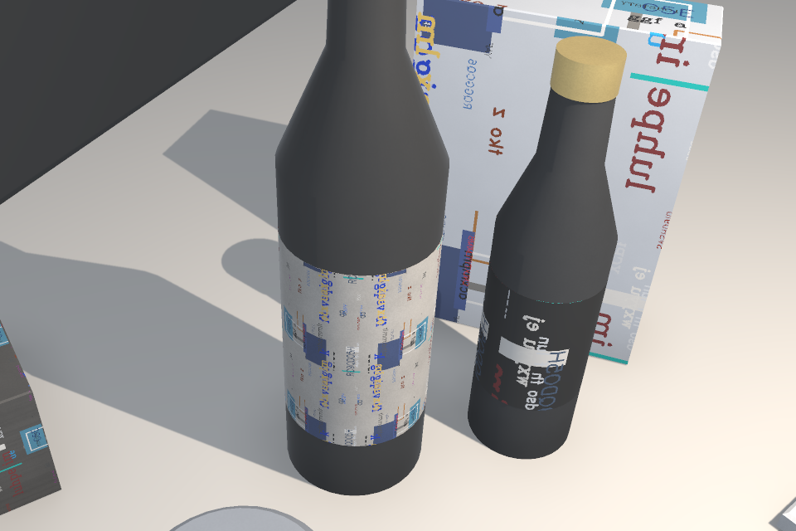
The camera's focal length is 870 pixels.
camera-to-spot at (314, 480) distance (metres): 0.46
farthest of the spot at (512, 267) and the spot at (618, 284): spot at (618, 284)
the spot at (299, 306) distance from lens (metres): 0.40
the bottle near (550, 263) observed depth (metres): 0.40
